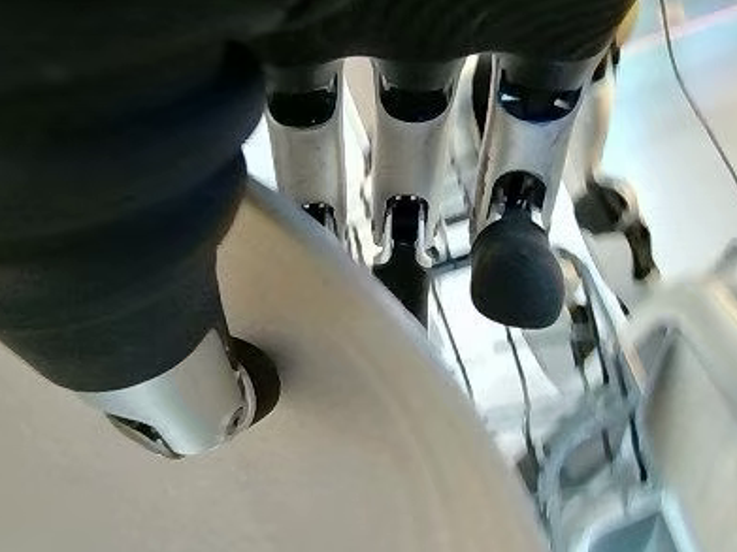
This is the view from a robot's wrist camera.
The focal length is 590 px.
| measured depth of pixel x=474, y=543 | 137 mm |
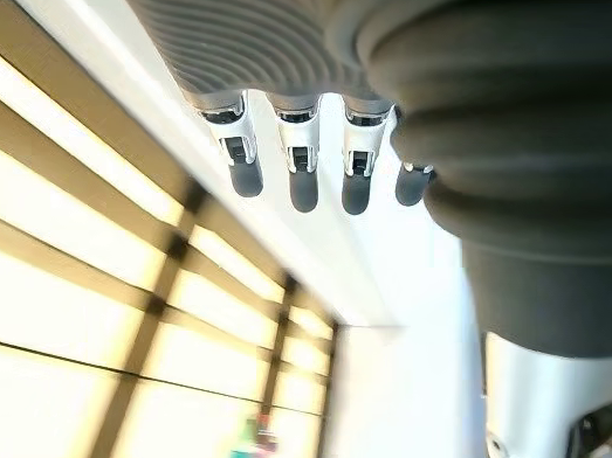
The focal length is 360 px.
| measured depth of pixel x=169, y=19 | 85 mm |
